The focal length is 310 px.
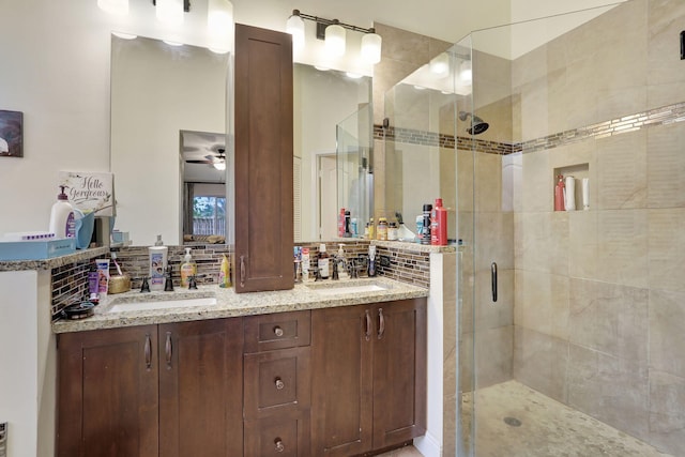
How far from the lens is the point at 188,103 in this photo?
181 cm

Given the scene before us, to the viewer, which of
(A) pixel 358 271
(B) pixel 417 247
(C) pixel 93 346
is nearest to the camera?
(C) pixel 93 346

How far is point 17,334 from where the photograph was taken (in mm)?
1036

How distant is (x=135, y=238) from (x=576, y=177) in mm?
2732

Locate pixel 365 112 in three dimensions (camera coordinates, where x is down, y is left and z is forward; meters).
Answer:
(-0.83, -0.17, 2.27)

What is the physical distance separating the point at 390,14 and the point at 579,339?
103 inches

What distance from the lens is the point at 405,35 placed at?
2.36 meters

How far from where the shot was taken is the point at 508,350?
238cm

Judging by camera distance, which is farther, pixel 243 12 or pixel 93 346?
pixel 243 12

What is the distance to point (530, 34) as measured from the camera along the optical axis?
233 centimetres

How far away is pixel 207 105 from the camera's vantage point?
6.05ft

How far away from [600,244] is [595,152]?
1.89ft

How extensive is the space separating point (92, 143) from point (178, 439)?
1.50m

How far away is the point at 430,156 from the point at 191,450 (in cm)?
211

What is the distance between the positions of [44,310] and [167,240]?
0.71 m

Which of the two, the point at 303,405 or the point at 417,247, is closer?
the point at 303,405

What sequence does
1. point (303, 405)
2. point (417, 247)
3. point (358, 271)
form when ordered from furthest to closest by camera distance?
point (358, 271) → point (417, 247) → point (303, 405)

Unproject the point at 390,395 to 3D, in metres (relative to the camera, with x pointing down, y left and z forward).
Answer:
(0.88, -0.25, 1.67)

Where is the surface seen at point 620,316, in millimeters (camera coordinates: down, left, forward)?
(522, -1653, 1873)

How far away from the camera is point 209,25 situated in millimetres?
1827

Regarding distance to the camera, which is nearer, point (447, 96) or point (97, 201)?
point (97, 201)

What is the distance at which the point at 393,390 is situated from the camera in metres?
1.68

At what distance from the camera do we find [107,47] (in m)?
1.66
